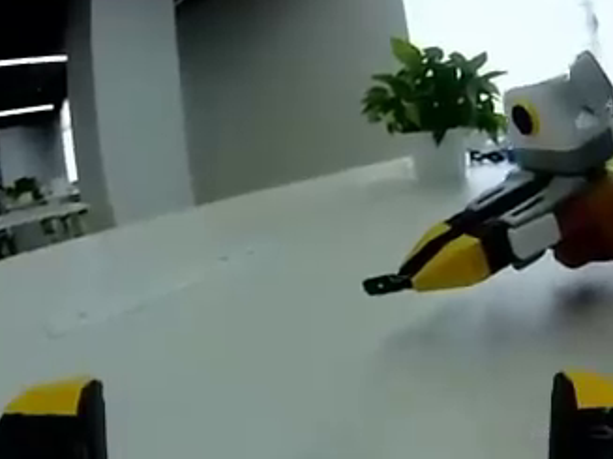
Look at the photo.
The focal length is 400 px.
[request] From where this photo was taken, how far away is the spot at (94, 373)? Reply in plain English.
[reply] Judging by eye, the spot at (94, 373) is 0.250 metres from the camera.
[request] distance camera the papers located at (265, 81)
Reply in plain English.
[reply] This photo doesn't show any papers.
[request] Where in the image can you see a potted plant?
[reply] (433, 94)
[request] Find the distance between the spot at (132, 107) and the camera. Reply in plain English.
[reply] The picture puts the spot at (132, 107) at a depth of 2.466 metres.
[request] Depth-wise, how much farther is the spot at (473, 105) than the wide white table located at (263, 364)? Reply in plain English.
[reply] The depth gap between the wide white table located at (263, 364) and the farther spot at (473, 105) is 0.571 metres.
